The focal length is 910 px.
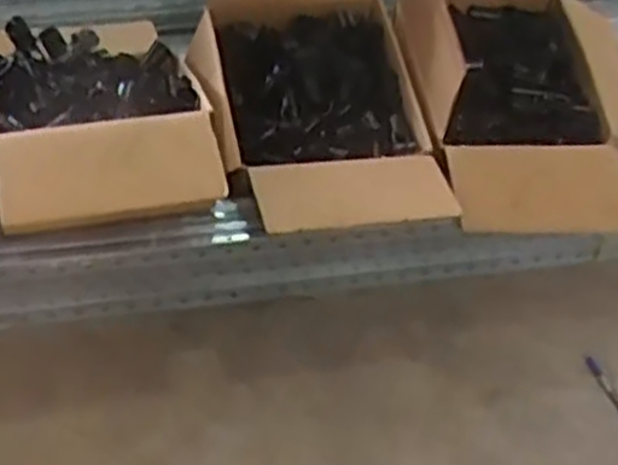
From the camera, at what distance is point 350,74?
129.2 centimetres

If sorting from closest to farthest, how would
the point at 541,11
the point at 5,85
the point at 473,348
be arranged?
the point at 5,85
the point at 473,348
the point at 541,11

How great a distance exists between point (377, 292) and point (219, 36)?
426 millimetres

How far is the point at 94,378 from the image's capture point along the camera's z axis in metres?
1.16

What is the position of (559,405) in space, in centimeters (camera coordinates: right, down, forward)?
(32.2, 22.2, 118.8)

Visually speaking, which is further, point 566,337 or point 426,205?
point 566,337

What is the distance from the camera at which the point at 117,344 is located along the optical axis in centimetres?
121.0

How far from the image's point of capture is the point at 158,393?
3.815 feet

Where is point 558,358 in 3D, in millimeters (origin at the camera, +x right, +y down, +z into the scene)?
(339, 170, 1253)

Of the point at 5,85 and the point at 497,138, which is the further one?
the point at 497,138

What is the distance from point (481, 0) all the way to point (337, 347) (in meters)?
0.61

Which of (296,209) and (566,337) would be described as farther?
(566,337)

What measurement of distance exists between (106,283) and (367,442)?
0.39 m

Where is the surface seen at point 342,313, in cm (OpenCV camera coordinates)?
(4.6, 11.2, 127.5)

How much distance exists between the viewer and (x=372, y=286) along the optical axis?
1.29 meters

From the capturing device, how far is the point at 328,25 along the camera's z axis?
4.408ft

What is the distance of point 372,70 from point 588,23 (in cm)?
43.7

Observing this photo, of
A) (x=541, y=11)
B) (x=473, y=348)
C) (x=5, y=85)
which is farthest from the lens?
(x=541, y=11)

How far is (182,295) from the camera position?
1.25m

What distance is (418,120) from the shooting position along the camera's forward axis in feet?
4.19

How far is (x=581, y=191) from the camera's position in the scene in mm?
1278

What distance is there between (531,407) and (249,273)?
411mm

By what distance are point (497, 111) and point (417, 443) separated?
0.50 m
